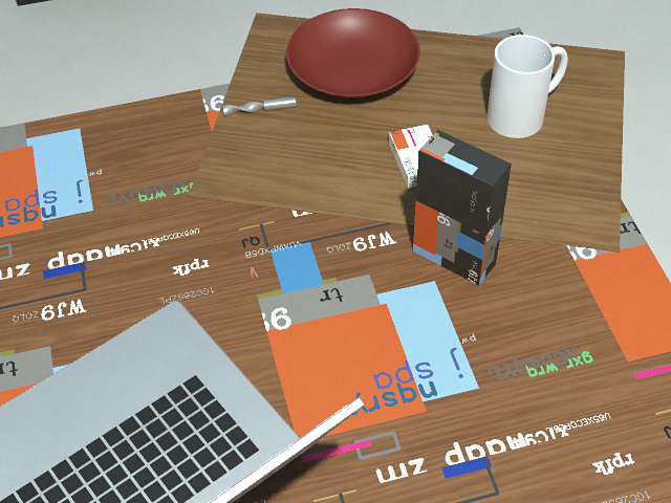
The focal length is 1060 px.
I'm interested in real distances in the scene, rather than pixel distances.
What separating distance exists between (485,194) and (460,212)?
50 mm

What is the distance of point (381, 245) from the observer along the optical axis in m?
1.211

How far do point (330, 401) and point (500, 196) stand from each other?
27.2cm

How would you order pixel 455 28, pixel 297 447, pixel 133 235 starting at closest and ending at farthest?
pixel 297 447 → pixel 133 235 → pixel 455 28

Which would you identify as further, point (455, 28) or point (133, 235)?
point (455, 28)

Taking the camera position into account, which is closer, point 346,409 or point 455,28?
point 346,409

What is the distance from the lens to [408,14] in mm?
2552

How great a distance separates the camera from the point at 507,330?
1.133 metres

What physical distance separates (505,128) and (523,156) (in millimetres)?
43

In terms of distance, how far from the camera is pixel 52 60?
8.113 ft

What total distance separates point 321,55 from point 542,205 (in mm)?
375

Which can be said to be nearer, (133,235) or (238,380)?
(238,380)

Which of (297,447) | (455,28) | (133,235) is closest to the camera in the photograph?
(297,447)

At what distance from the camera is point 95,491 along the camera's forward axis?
3.315 ft

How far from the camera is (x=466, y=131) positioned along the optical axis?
4.343 feet

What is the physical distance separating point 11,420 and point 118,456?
4.77 inches

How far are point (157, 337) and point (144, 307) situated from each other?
55 mm

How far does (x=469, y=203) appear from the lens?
1.086 metres

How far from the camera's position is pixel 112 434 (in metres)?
1.049

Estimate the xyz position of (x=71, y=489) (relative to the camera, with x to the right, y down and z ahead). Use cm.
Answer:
(-25.1, 22.7, 101.2)

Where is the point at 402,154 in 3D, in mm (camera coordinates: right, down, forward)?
(80, -116, 1271)

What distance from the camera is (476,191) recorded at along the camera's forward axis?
1.066m

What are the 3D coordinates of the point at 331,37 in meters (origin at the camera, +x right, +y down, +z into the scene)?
(-0.005, -0.288, 1.428)
